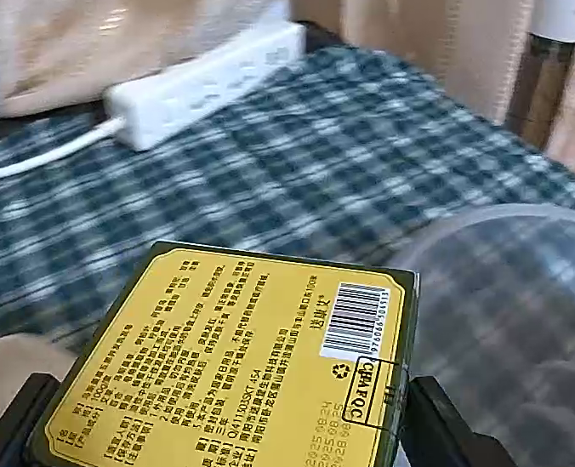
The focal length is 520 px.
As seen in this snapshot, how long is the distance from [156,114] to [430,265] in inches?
8.48

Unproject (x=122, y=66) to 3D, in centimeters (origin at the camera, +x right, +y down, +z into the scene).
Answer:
(-11.5, -11.9, 34.4)

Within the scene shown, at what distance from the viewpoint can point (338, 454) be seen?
7.9 cm

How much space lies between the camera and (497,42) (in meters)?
0.495

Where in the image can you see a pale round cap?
(8,382)

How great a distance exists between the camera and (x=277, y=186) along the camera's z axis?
333 mm

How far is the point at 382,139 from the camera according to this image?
0.375 meters

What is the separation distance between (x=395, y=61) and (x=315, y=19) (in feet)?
0.422

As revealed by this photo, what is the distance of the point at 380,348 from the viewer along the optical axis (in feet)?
0.314

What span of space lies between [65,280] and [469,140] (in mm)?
300

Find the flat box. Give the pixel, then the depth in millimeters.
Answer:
[230,403], 88 millimeters

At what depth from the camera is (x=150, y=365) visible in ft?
0.315

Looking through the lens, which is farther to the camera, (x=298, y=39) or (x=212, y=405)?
(x=298, y=39)

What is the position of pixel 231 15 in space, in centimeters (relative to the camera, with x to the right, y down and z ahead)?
(-3.6, -15.1, 34.0)

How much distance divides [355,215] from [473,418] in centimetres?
14.1

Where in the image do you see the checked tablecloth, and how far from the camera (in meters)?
(145, 207), 0.316 meters

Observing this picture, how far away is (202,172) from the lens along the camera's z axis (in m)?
0.343

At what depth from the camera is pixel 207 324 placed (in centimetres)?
10.4

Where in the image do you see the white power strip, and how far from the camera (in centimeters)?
[204,84], 37.7 centimeters

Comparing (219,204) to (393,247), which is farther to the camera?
(219,204)

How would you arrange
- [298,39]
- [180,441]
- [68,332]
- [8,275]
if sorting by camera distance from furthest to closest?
[298,39], [8,275], [68,332], [180,441]
